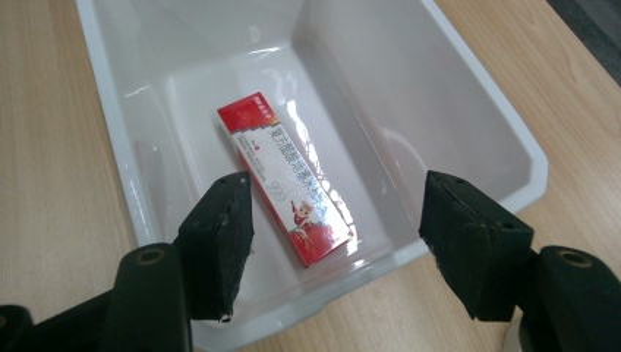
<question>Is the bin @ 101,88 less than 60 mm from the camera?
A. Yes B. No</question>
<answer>B</answer>
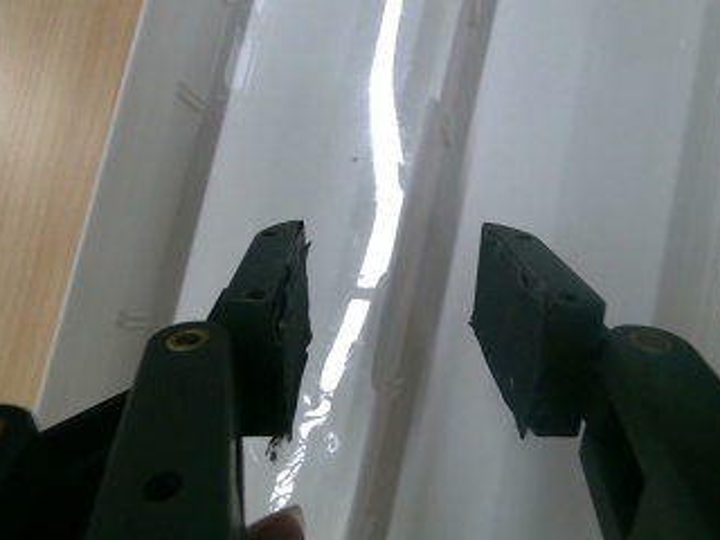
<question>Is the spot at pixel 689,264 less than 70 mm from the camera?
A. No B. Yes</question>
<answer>A</answer>
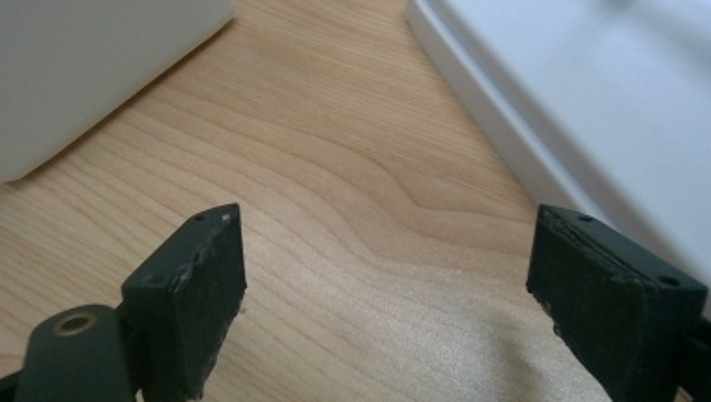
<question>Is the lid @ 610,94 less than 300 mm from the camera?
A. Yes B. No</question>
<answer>A</answer>
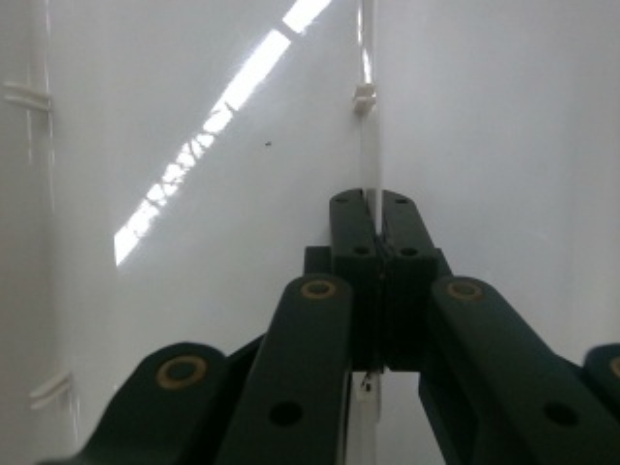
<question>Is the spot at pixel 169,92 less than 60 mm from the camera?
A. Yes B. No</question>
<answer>B</answer>
